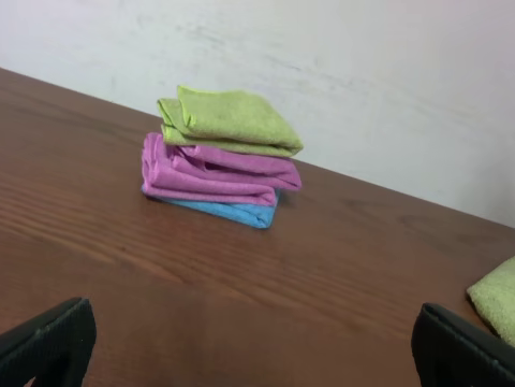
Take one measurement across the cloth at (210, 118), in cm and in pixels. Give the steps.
Real size ≈ 15.2 cm
Edges: (161, 114), (290, 126)
Apparent size = sqrt((290 - 161)^2 + (126 - 114)^2) = 130 px
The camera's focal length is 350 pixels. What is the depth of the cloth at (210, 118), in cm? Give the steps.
Depth = focal length * real size / apparent size = 350 * 15.2 / 130 = 40.9 cm
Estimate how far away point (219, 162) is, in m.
0.375
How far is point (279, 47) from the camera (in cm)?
56.8
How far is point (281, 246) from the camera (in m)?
0.398
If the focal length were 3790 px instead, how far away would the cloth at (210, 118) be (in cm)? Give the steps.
Depth = focal length * real size / apparent size = 3790 * 15.2 / 130 = 443.1 cm
